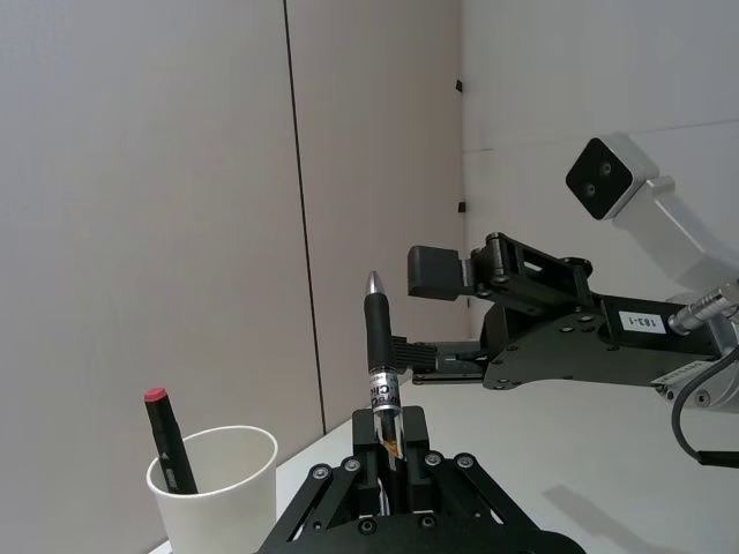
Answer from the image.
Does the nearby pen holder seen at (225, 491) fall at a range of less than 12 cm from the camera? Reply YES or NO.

NO.

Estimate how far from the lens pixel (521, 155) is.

Roughly 73.1 cm.

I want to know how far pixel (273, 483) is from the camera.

Roughly 32.1 cm.

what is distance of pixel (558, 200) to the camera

Roughly 71.0 cm.

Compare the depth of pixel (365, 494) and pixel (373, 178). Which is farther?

Pixel (373, 178).

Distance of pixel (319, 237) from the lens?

Roughly 53.6 cm.

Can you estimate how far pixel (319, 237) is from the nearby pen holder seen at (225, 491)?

Roughly 30.9 cm.

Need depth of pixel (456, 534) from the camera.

Roughly 12.4 cm.

